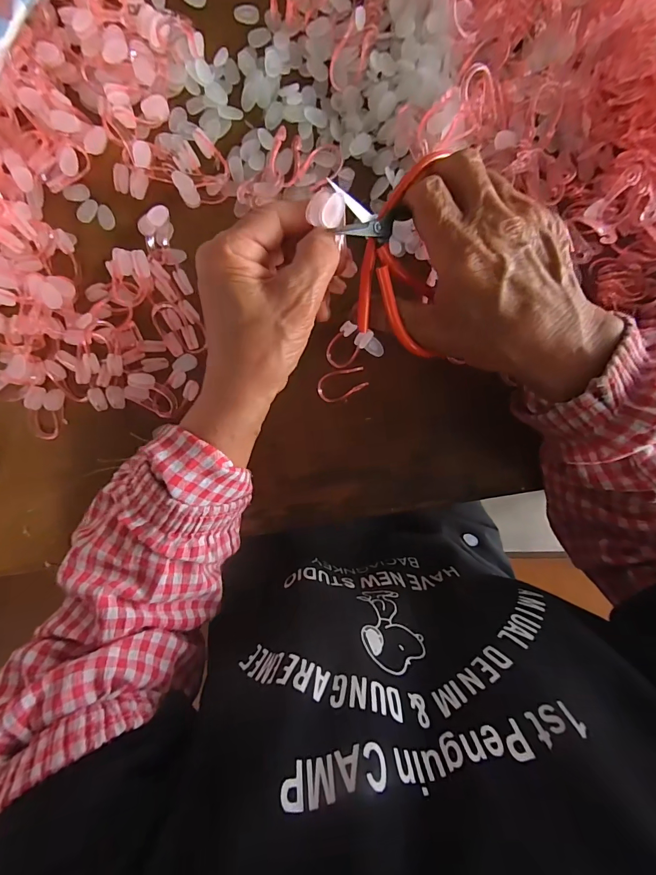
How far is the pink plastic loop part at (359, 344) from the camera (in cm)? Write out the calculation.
Edge pixels: (326, 349), (384, 349)
Actual size ≈ 4.1 cm
Size in the image = 384 - 326 = 58 px
Focal length ≈ 390 px
Depth = focal length × actual size / size in the image = 390 × 4.1 / 58 = 27.6 cm
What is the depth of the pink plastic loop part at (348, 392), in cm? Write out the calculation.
Edge pixels: (319, 397), (367, 381)
Actual size ≈ 3.7 cm
Size in the image = √((367 - 319)² + (397 - 381)²) = 51 px
Depth = focal length × actual size / size in the image = 390 × 3.7 / 51 = 28.3 cm
